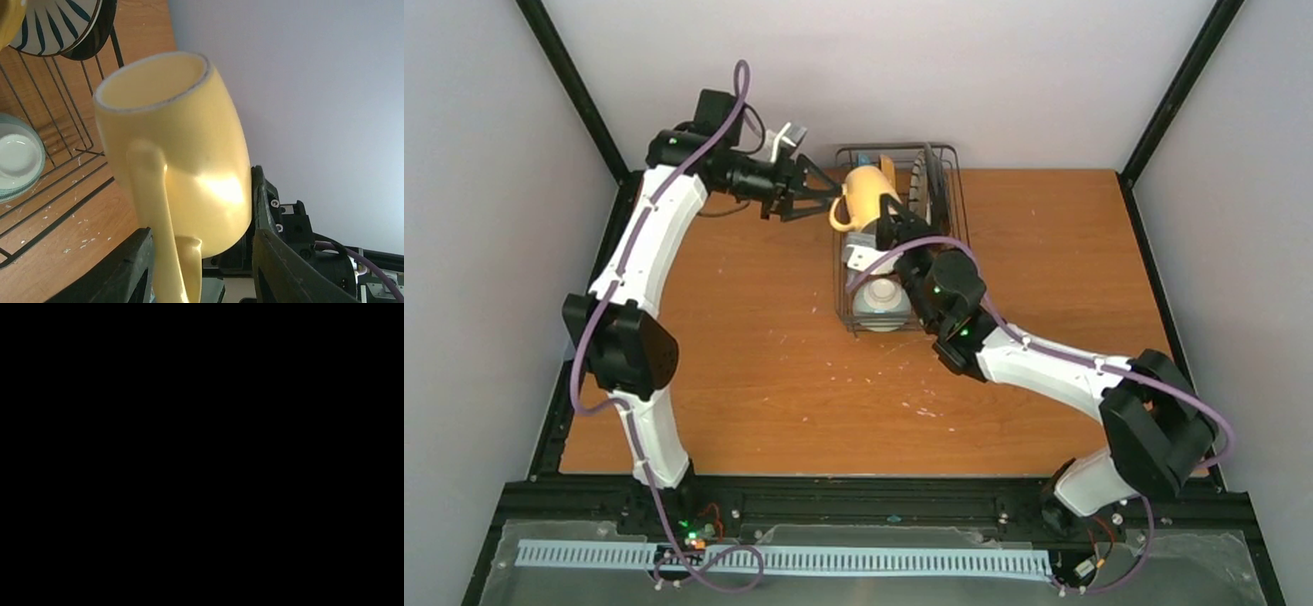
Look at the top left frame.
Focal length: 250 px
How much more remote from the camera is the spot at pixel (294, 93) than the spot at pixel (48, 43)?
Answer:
About 0.409 m
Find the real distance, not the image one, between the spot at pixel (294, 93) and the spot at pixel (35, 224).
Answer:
About 0.659 m
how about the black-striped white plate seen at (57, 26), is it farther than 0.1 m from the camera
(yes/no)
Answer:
Yes
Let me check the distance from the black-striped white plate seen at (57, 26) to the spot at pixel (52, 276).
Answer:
About 0.357 m
